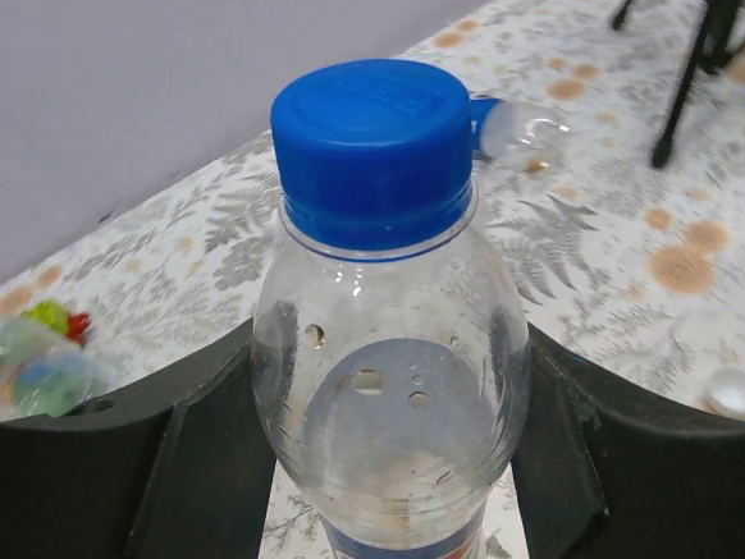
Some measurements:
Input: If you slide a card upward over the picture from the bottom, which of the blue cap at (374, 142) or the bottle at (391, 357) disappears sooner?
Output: the bottle
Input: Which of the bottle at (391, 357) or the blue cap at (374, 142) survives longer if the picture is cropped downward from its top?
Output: the bottle
